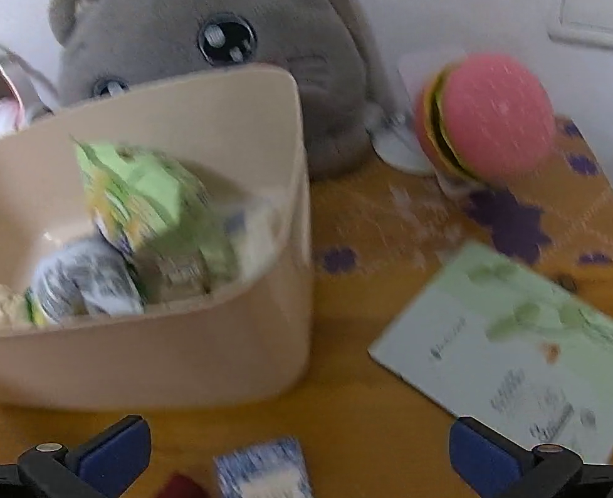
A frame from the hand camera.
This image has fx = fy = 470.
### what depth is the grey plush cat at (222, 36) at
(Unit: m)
About 0.344 m.

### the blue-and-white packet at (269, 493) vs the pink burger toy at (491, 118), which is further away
That would be the pink burger toy.

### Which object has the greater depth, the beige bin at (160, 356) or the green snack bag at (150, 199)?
The green snack bag, it's more distant.

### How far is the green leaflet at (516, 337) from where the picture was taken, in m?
It's roughly 0.278 m from the lens.

